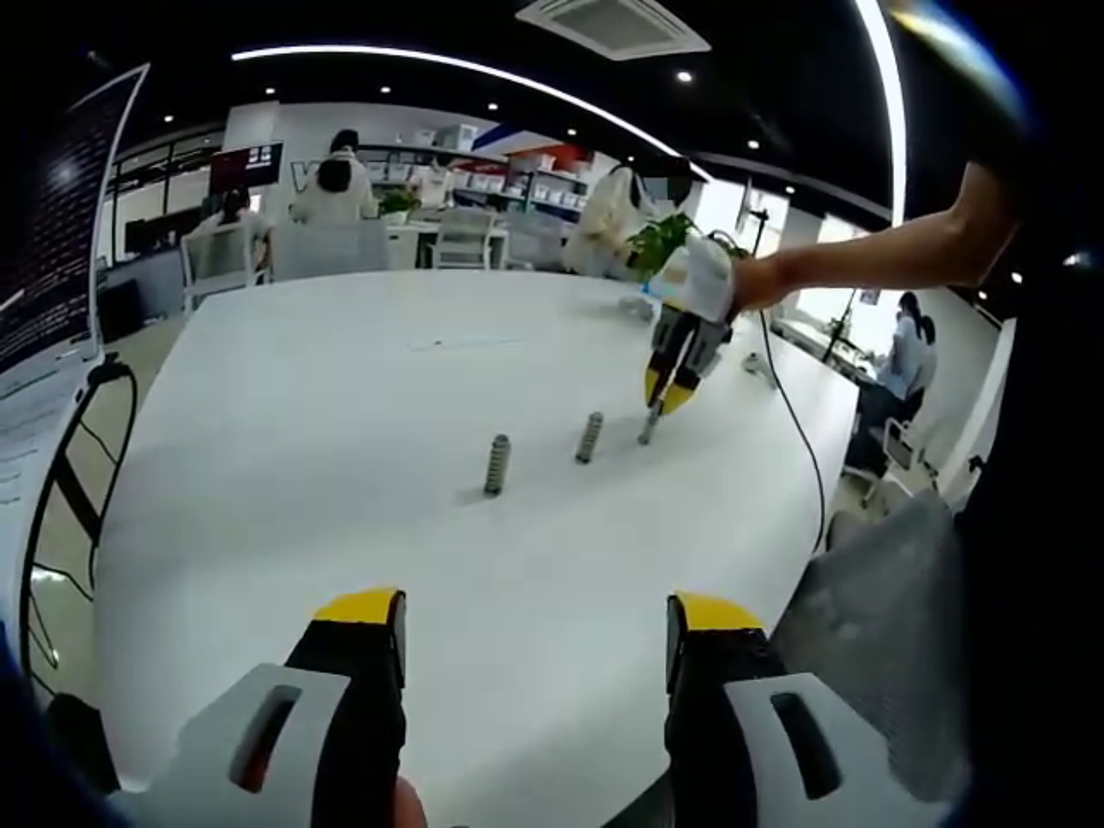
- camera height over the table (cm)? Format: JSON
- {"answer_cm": 22.6}
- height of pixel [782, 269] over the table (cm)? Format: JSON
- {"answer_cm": 25.4}
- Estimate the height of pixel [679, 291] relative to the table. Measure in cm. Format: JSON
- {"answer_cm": 19.1}
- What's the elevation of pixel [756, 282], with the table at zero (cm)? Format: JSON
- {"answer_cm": 22.7}
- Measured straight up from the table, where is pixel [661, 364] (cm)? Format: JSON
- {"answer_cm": 9.9}
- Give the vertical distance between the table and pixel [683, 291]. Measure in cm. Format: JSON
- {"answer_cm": 19.3}
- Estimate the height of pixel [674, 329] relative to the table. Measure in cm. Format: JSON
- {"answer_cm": 14.2}
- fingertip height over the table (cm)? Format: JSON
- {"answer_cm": 11.7}
